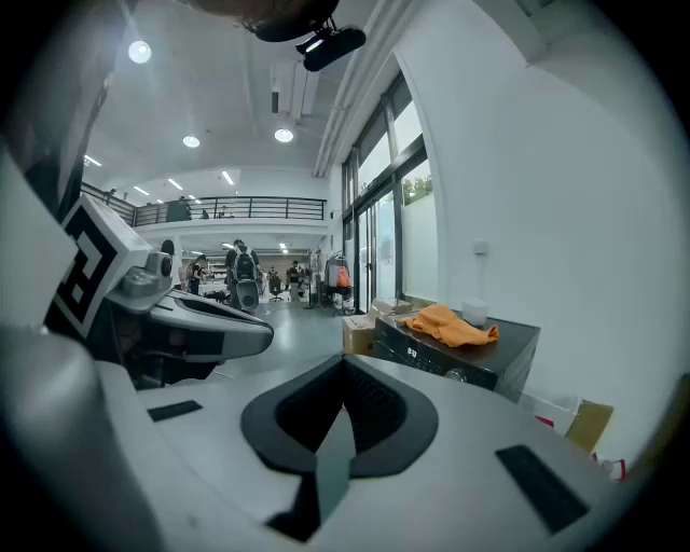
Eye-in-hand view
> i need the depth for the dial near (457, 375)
0.33 meters
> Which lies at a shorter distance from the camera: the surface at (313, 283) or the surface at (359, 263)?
the surface at (359, 263)
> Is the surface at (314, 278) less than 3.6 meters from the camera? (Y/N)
N
